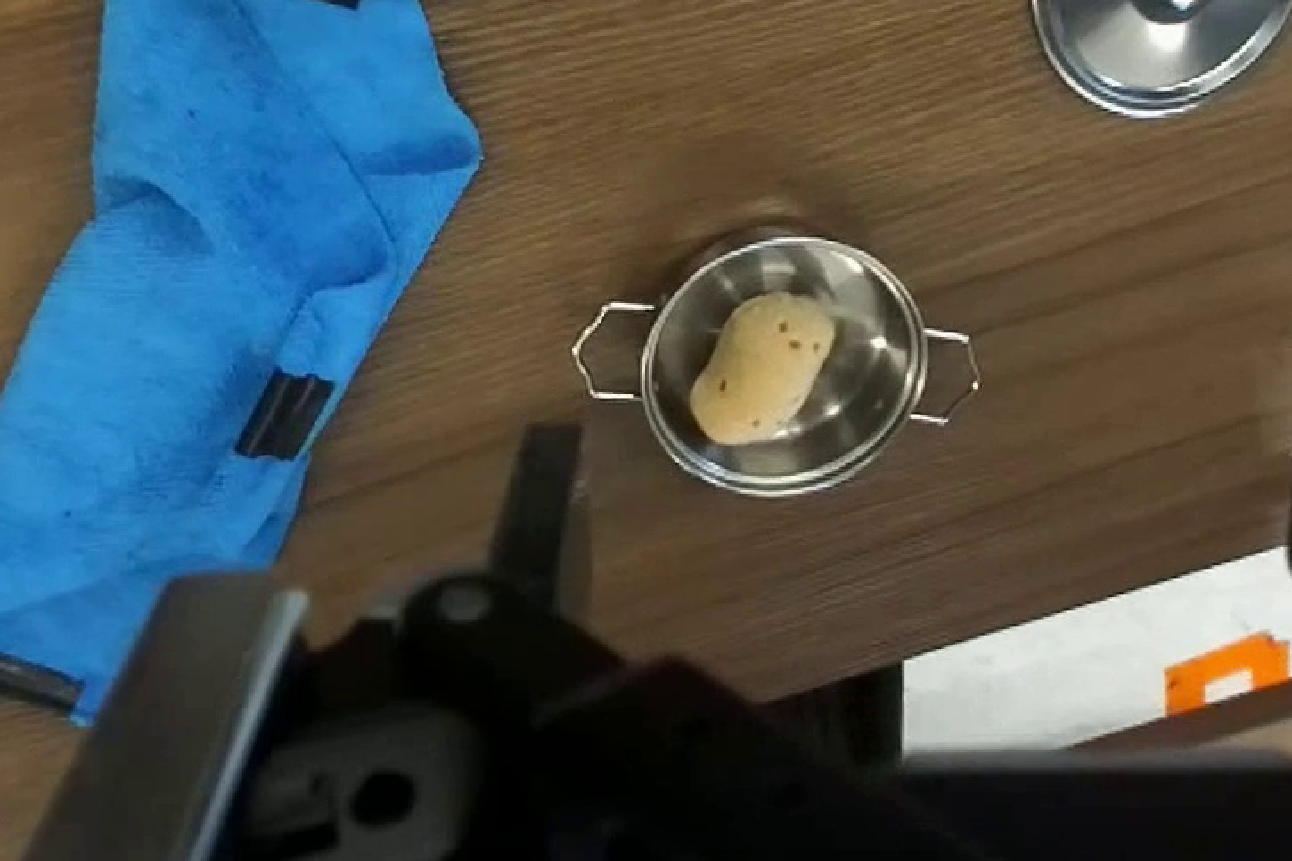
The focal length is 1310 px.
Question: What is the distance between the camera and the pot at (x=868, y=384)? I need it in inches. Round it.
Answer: 19 in.

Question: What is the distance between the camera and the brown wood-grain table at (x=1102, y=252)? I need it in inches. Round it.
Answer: 19 in.

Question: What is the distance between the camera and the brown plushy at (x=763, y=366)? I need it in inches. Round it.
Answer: 18 in.

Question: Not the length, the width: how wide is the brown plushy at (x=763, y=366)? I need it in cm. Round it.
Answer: 4 cm.

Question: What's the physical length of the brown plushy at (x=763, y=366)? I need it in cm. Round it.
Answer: 6 cm.

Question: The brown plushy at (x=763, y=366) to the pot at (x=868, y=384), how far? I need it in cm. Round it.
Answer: 5 cm.

